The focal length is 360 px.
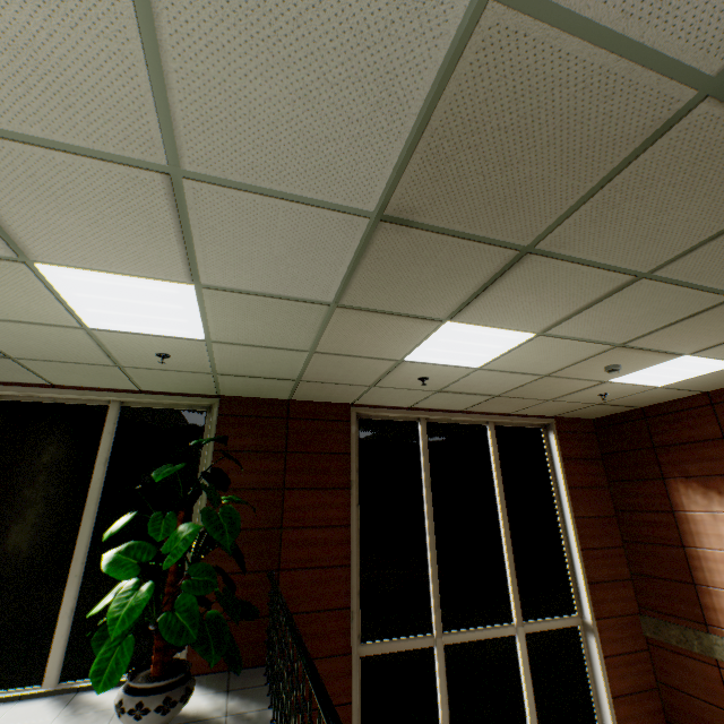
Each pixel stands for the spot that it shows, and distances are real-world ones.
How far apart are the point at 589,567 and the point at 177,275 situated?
7460 millimetres

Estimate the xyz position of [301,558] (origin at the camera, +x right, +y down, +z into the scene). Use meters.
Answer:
(-0.81, 2.63, 4.86)

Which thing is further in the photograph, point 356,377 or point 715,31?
point 356,377

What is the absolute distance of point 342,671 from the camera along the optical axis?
456 centimetres

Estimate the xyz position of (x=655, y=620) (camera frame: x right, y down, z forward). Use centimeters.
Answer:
(471, 415, 581)

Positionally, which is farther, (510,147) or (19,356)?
(19,356)

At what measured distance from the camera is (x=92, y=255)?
2.26 meters

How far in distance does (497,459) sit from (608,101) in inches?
231

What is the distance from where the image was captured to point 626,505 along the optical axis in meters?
6.46

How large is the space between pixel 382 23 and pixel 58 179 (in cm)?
163

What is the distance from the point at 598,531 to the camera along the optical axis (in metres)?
6.40

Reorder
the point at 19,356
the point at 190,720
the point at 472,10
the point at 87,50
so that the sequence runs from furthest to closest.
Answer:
the point at 19,356 > the point at 190,720 > the point at 87,50 > the point at 472,10

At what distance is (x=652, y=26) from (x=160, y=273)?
8.81ft

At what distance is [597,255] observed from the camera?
2.33 meters

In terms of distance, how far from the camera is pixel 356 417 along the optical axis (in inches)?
234

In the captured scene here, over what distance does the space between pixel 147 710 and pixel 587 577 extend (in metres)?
6.34

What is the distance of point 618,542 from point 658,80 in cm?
747

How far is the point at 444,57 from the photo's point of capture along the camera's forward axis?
1.27 meters

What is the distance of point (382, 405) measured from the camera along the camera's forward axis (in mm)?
5984

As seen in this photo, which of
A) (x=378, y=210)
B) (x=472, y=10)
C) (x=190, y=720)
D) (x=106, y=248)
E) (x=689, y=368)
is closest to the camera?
(x=472, y=10)

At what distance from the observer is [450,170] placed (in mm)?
1711

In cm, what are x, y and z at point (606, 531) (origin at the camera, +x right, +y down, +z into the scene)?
(436, 301, 645)

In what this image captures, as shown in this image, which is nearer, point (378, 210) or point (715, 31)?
point (715, 31)
